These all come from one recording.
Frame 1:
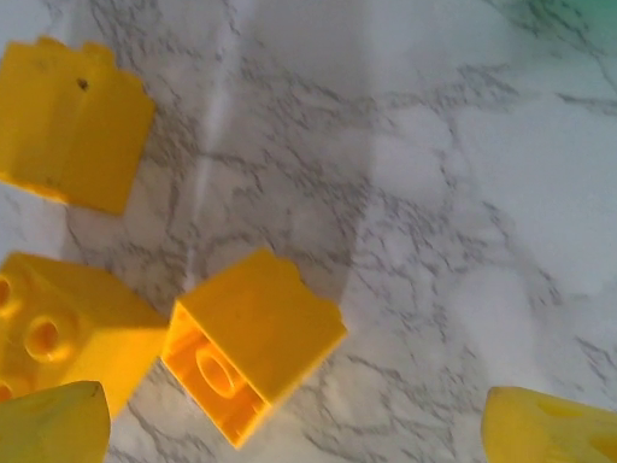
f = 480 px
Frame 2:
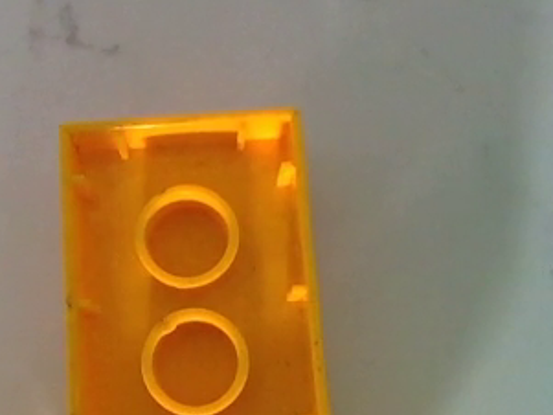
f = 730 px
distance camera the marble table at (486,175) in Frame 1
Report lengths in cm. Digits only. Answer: 13.0
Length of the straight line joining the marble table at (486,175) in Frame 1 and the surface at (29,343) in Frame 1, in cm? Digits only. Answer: 11.8
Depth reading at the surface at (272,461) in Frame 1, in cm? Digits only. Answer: 12.5
